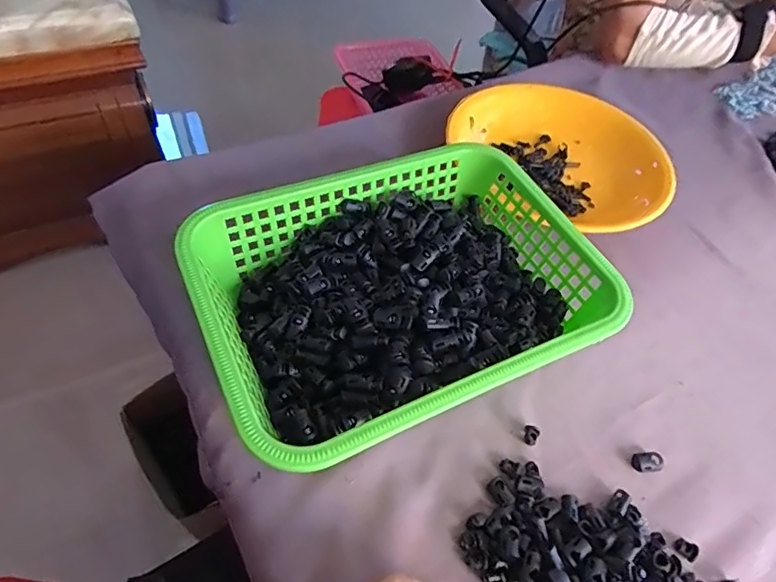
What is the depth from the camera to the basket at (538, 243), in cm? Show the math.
Edge pixels: (233, 427), (605, 257)
Actual span across the line of sight ≈ 32.6 cm
Span in the image = √((605 − 233)² + (427 − 257)²) = 409 px
Focal length ≈ 510 px
Depth = focal length × actual span / span in the image = 510 × 32.6 / 409 = 40.7 cm
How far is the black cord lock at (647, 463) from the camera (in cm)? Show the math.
Edge pixels: (630, 463), (663, 460)
Actual span across the line of sight ≈ 2.5 cm
Span in the image = √((663 − 630)² + (463 − 460)²) = 33 px
Depth = focal length × actual span / span in the image = 510 × 2.5 / 33 = 38.6 cm
